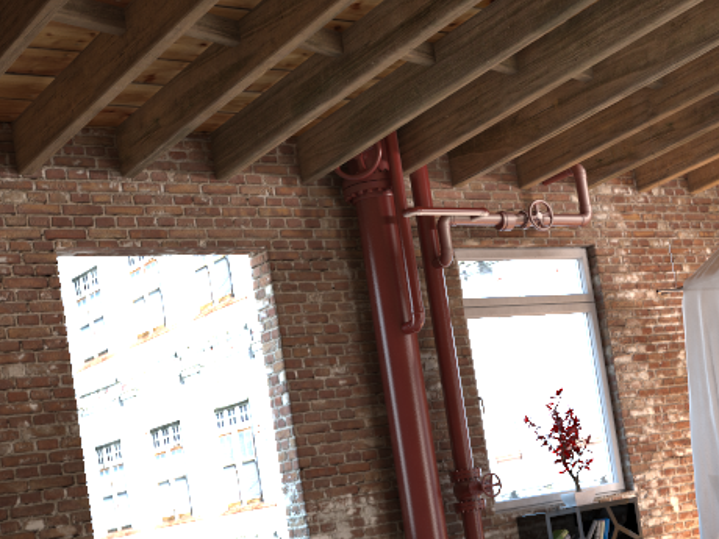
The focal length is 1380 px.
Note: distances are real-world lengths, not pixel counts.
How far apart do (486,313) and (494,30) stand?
8.81 feet

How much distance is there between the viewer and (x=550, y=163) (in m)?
9.38

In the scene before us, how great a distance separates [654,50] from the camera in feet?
25.5

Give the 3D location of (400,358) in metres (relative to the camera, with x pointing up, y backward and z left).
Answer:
(-0.54, -8.40, -0.25)

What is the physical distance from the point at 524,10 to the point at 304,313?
2.46 metres

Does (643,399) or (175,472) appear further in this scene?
(175,472)

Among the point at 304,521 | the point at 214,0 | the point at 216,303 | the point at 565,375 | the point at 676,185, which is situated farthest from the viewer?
the point at 216,303

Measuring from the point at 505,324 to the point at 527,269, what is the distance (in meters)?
0.47

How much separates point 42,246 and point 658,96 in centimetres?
376

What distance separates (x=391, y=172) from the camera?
27.9 ft

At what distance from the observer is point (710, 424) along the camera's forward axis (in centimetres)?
816

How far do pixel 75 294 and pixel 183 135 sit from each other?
30.7 metres

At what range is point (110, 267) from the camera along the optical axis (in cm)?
3563

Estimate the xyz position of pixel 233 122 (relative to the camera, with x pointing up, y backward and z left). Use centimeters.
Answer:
(83, -815, 71)

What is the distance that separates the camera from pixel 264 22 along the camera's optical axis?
668 cm

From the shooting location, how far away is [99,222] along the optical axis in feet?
25.8

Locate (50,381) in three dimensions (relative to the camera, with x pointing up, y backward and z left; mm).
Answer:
(-604, -7500, 1614)

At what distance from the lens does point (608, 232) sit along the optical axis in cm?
1004

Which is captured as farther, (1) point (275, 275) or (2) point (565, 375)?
(2) point (565, 375)

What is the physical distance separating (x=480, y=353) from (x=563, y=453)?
0.88 meters

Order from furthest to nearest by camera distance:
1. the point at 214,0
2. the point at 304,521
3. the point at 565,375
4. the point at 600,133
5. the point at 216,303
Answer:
the point at 216,303 > the point at 565,375 > the point at 600,133 > the point at 304,521 > the point at 214,0

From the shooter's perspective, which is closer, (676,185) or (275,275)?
(275,275)

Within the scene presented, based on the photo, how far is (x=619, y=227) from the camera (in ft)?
33.2
